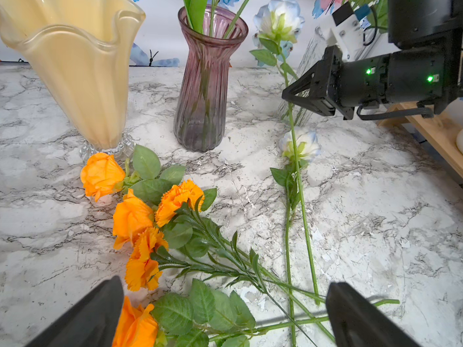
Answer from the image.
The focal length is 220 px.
[INFO] lens-to-orange rose seen at column 101, row 174 distance: 326 mm.
[INFO] in-plane offset from the gripper axis to the large leaf seen at column 202, row 297: 28 mm left, 186 mm down.
[INFO] the large leaf seen at column 202, row 297 along-axis distance ahead of gripper: 124 mm.
